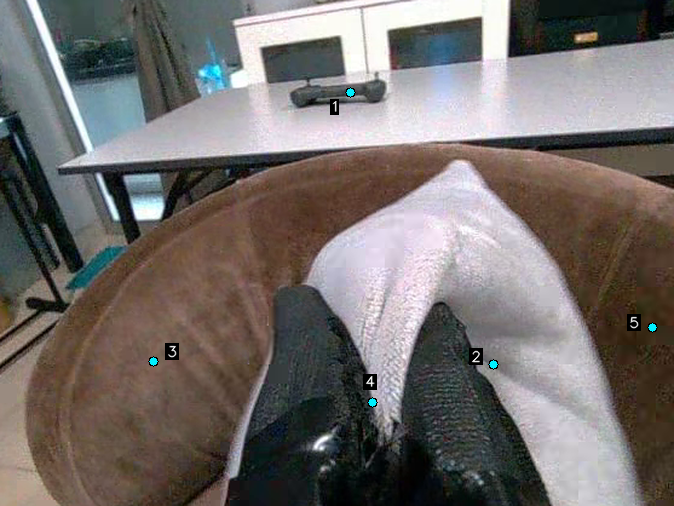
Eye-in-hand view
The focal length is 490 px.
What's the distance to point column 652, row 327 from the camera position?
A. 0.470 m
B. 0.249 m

A

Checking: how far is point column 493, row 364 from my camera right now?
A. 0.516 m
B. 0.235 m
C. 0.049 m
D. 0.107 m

D

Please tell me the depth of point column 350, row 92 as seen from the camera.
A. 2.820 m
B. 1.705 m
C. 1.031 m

C

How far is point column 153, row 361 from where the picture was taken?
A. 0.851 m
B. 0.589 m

B

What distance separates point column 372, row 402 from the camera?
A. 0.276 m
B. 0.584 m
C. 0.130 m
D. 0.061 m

D

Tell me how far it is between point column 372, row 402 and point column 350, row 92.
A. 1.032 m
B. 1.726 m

A

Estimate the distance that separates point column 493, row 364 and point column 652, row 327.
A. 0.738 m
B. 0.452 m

B

